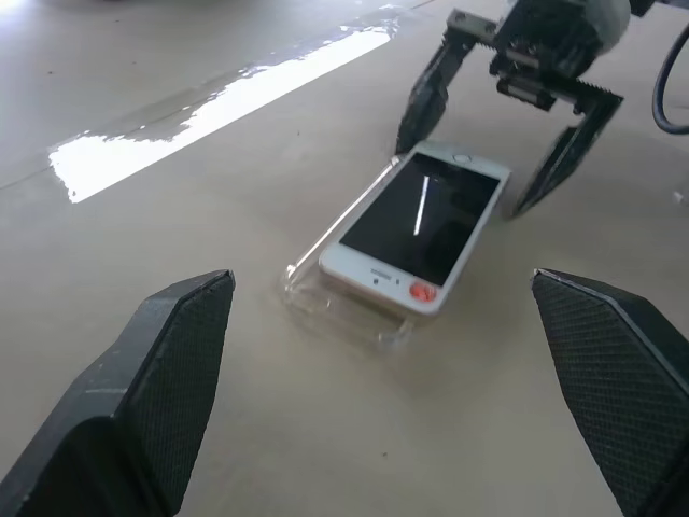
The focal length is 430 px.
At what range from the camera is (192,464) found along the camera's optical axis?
75 mm

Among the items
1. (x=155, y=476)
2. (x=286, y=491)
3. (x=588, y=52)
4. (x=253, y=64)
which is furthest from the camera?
(x=253, y=64)

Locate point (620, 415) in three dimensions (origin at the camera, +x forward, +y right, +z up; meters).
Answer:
(0.070, 0.046, -0.026)

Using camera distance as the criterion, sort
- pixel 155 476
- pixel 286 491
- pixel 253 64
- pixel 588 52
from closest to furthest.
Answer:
pixel 155 476 < pixel 286 491 < pixel 588 52 < pixel 253 64

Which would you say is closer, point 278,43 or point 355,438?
point 355,438

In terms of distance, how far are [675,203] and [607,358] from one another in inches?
8.66

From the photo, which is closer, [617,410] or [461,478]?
[617,410]

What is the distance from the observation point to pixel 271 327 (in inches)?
6.42

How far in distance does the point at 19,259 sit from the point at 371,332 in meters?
0.146

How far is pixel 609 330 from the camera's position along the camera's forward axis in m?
0.075

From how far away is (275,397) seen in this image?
0.144m

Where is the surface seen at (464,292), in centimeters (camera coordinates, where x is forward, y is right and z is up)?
(18.4, 5.2, -1.4)

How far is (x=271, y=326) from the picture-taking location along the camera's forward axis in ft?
0.536

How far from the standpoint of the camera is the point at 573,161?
20.8cm

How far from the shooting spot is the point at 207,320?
0.275 feet

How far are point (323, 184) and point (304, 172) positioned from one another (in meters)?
0.014

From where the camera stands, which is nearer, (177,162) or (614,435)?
(614,435)

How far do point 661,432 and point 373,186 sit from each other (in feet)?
0.576

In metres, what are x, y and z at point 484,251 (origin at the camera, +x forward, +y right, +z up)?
(0.202, 0.067, 0.004)

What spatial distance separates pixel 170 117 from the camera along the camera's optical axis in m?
0.251

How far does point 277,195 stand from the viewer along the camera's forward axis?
0.212m

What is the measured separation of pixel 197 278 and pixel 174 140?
172 mm
